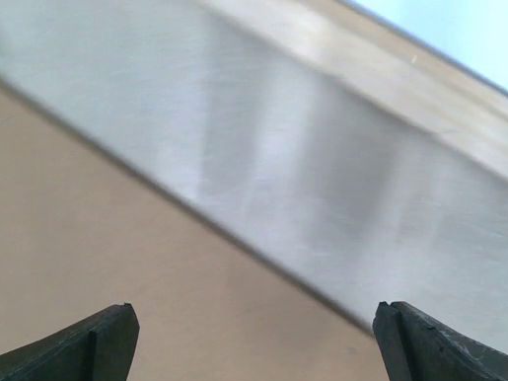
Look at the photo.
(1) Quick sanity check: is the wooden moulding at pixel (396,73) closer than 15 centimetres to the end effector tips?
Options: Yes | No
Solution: Yes
